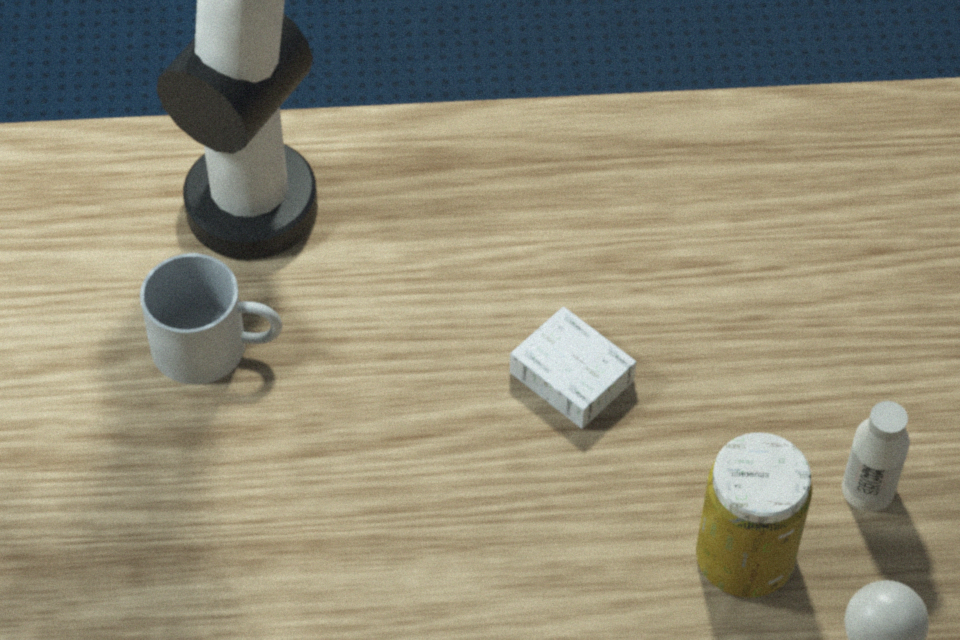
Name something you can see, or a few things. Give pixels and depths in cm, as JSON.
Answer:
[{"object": "jar", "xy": [753, 515], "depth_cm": 173.4}, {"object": "bottle", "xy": [877, 458], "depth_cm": 182.3}]

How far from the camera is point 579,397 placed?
191.6cm

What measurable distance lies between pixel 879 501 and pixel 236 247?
2.013 ft

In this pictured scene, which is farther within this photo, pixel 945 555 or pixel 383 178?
pixel 383 178

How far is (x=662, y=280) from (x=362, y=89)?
1052 millimetres

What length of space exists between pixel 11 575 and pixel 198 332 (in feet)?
0.835

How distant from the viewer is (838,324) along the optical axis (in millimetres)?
1999

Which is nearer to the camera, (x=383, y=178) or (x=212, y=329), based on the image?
(x=212, y=329)

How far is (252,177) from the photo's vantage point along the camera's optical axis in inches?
77.82

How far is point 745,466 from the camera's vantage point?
1.755 meters

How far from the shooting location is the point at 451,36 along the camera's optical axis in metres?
3.045

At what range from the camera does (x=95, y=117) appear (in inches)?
116.49

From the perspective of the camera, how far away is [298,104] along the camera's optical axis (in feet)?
9.757

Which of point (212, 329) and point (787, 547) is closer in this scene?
point (787, 547)

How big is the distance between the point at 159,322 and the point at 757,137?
60.8 cm

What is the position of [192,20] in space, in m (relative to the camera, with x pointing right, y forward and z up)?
(-0.394, 3.059, 0.410)

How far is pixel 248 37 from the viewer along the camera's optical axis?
1.815 m

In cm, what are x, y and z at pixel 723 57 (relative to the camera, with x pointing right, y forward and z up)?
(33.0, 302.6, 35.6)
